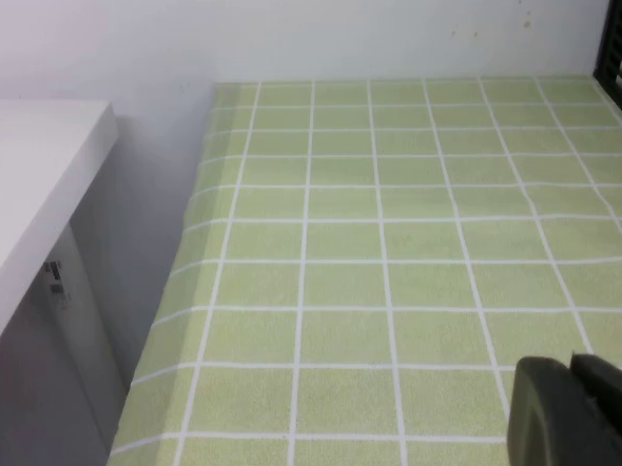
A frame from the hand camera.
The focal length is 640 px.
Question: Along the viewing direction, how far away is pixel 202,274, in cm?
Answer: Estimated at 37.7 cm.

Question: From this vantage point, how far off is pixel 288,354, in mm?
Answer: Maybe 327 mm.

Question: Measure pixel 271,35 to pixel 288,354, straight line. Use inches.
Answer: Approximately 13.1 in.

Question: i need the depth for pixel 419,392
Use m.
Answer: It's roughly 0.307 m from the lens.

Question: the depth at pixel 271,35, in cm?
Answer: Roughly 56.3 cm from the viewpoint.

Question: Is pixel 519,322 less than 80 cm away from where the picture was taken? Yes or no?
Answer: Yes.

